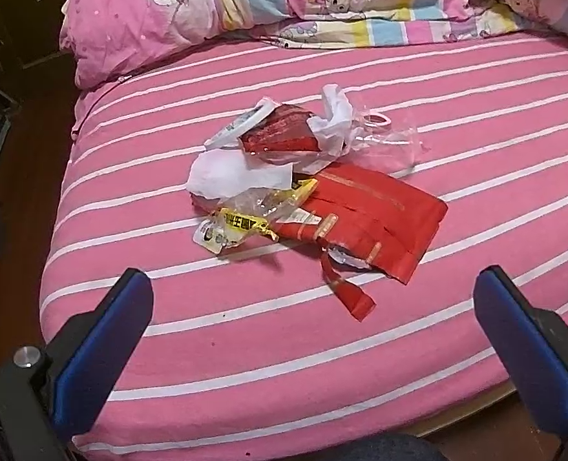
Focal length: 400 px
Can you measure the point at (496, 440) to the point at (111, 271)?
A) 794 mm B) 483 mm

A

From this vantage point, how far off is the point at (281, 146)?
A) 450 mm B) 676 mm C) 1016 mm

A

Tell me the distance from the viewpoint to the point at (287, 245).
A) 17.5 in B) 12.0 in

A

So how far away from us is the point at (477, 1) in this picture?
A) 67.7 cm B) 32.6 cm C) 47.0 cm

A

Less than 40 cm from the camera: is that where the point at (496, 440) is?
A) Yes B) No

B

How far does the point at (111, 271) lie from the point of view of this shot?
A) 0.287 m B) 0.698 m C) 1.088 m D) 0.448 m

D

